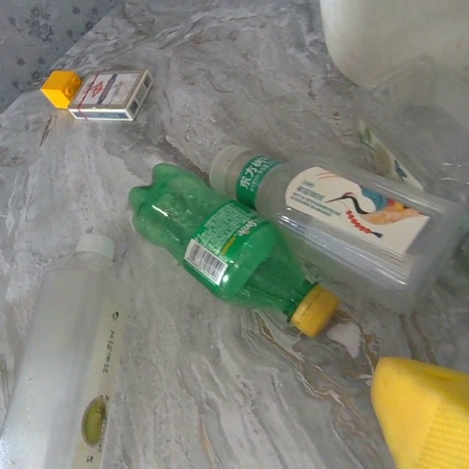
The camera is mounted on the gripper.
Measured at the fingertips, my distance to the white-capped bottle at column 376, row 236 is 0.152m.
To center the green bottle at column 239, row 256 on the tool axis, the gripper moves 0.035m right and 0.039m down.
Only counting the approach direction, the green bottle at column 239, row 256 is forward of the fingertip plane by 0.135m.
